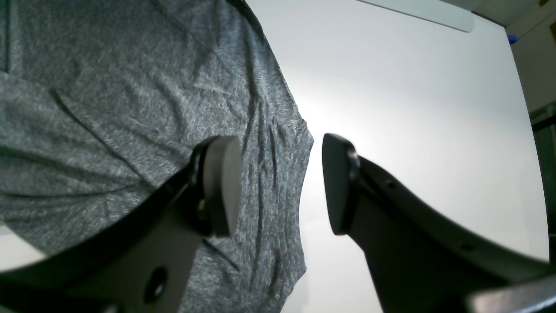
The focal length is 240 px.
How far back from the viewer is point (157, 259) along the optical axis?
0.064 meters

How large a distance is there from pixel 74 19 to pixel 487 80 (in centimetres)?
63.4

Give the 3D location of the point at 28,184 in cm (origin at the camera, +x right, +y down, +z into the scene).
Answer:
(-21.7, 2.4, 20.2)

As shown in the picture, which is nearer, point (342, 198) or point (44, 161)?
point (342, 198)

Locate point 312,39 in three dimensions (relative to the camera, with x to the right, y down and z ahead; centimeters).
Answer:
(4.5, -16.9, 34.2)

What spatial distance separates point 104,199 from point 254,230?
143mm

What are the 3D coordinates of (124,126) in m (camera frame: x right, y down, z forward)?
(-0.157, -0.030, 0.239)

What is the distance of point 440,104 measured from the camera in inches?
15.10

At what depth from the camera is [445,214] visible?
32.4 cm

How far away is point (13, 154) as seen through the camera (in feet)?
0.672

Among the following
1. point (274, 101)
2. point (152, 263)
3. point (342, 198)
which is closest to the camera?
point (152, 263)

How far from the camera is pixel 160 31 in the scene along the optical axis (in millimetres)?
280

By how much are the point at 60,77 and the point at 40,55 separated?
30 millimetres

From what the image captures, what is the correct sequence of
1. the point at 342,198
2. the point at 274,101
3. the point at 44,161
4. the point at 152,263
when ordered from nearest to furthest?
the point at 152,263, the point at 342,198, the point at 44,161, the point at 274,101

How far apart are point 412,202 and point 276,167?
0.208 m

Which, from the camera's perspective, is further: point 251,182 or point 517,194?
point 517,194

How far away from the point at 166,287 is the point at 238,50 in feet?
0.956

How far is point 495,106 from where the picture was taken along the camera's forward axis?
42.4 cm

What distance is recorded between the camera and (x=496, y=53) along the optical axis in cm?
47.2

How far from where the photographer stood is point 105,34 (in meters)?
0.259

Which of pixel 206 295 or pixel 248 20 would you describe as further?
pixel 248 20

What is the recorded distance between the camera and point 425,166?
338 mm

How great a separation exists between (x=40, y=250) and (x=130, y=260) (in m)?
0.222
